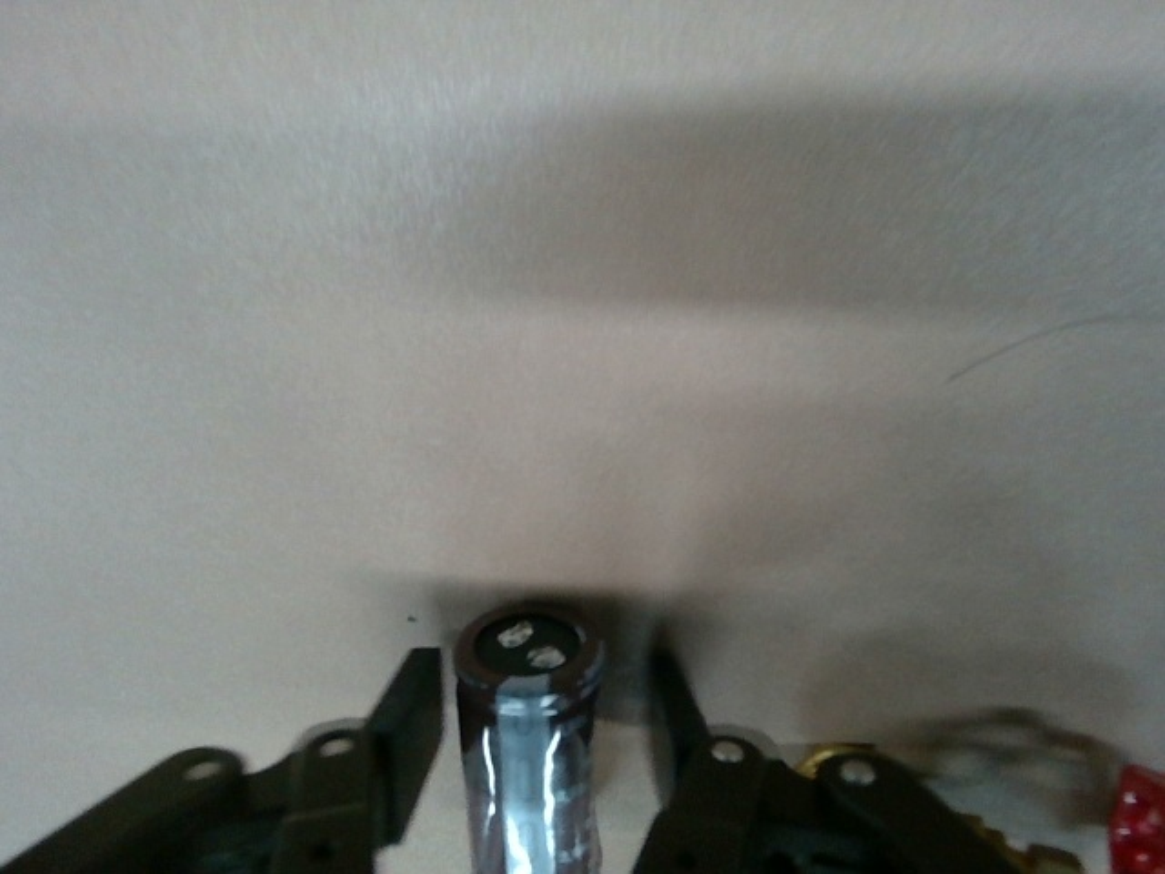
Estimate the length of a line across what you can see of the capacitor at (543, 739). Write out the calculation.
Physical span ≈ 2.5 cm
Edges: (461, 739), (590, 739)
Span in the image = 590 − 461 = 129 px
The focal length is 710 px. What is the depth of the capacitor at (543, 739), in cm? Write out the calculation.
Depth = focal length × physical span ÷ span in the image = 710 × 2.5 ÷ 129 = 13.8 cm
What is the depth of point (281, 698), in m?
0.17
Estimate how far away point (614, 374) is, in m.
0.13
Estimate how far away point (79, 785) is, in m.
0.20
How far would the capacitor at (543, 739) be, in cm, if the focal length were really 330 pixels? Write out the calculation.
Depth = focal length × physical span ÷ span in the image = 330 × 2.5 ÷ 129 = 6.4 cm
